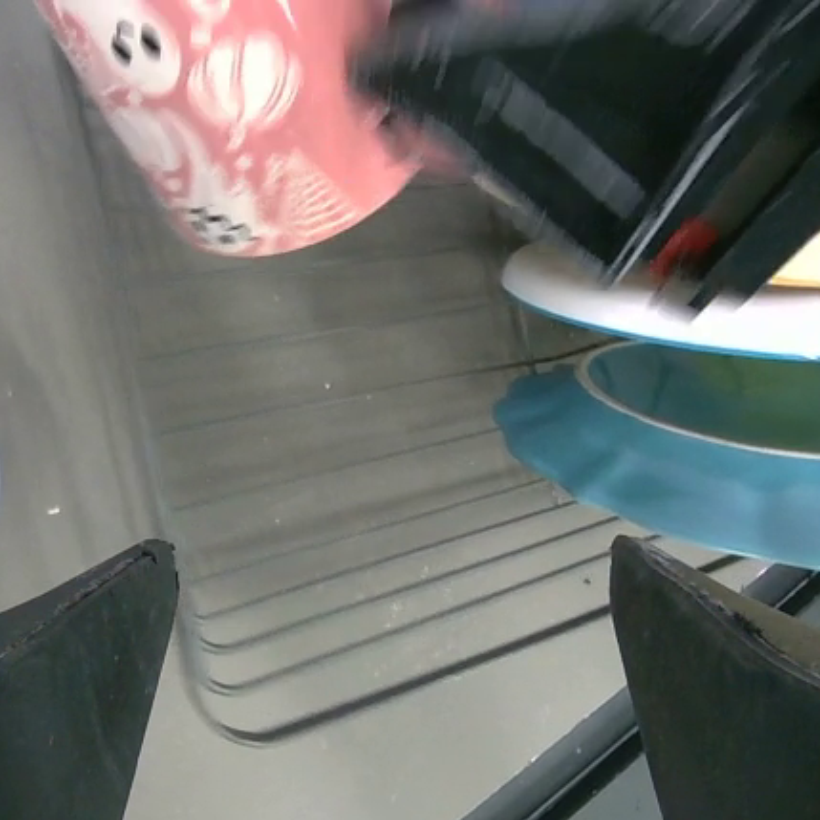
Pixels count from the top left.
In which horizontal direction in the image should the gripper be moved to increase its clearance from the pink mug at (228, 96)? right
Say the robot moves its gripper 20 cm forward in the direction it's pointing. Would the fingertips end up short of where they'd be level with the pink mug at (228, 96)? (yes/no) no
